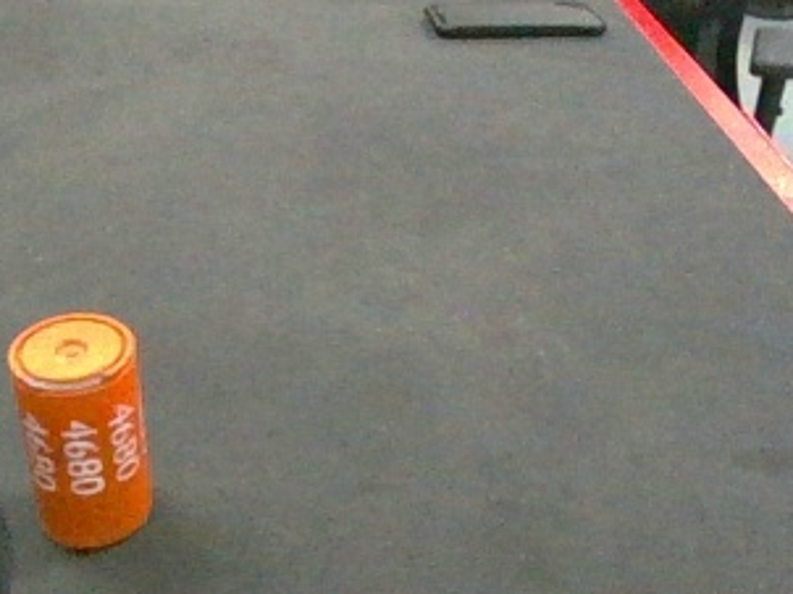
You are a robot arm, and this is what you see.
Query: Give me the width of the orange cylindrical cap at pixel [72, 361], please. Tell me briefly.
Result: The estimated width of the orange cylindrical cap at pixel [72, 361] is 4.2 cm.
